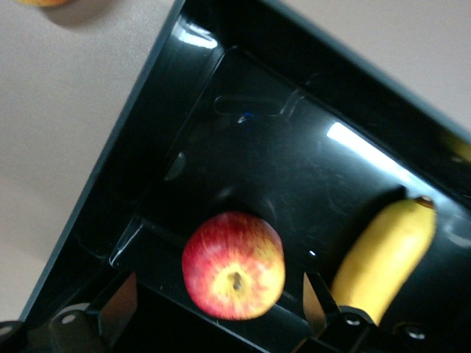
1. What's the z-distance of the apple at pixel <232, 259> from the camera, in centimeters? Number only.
17.8
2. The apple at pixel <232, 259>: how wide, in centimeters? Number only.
6.8
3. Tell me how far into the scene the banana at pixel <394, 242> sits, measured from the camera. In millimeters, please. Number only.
205
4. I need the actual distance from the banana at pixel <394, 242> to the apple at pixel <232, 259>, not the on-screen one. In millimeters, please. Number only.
120
